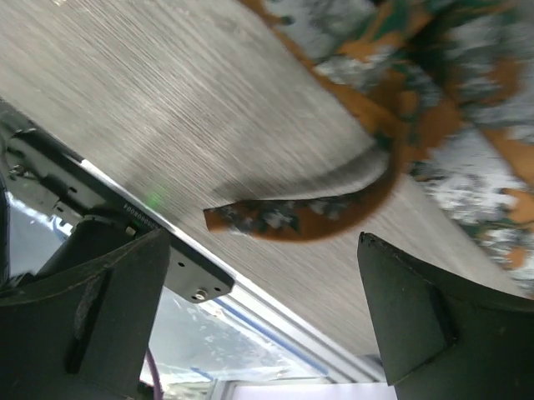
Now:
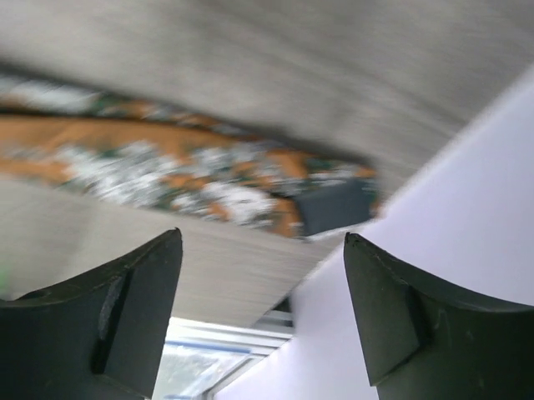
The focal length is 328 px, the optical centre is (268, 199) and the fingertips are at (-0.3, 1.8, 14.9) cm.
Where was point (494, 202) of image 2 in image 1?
out of view
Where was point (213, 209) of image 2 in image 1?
[511, 254]
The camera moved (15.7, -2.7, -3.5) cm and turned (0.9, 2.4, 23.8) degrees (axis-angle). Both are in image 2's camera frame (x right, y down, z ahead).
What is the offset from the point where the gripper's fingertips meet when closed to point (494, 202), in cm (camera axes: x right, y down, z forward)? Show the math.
Match in image 1: out of view, so can't triangulate
Depth ≈ 20.7 cm
Right of the camera ≈ 14.5 cm
Down from the camera ≈ 0.2 cm
From the fingertips = (right, down, depth) − fingertips = (14.5, 0.2, 20.7) − (-0.3, 1.8, 14.9) = (14.8, -1.6, 5.8) cm
Would the fingertips close on that exact spot? no
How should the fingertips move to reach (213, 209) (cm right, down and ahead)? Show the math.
Match in image 1: (511, 254)
Lens distortion: small
Corrected for the turn = (511, 254) rotated by (-0.9, -2.4, -23.8) degrees = (493, 160)
Shift in x = 493 − 213 = 280 px
Pixels from centre = 493 − 268 = 225 px
Depth = (focal length × move right − pixels from centre × move ahead) ÷ shift = (328 × 15.7 − 225 × (-3.5)) ÷ 280 = (5149.6 − (-787.5)) ÷ 280 = 5937.1 ÷ 280 = 21.2 cm
Right of the camera = (x − centre x) × depth ÷ focal length = (213 − 268) × 21.2 ÷ 328 = -3.6 cm
Down from the camera = (y − centre y) × depth ÷ focal length = (209 − 199) × 21.2 ÷ 328 = 0.6 cm
From the fingertips = (right, down, depth) − fingertips = (-3.6, 0.6, 21.2) − (-0.3, 1.8, 14.9) = (-3.3, -1.2, 6.3) cm
Would the fingertips close on that exact spot? no
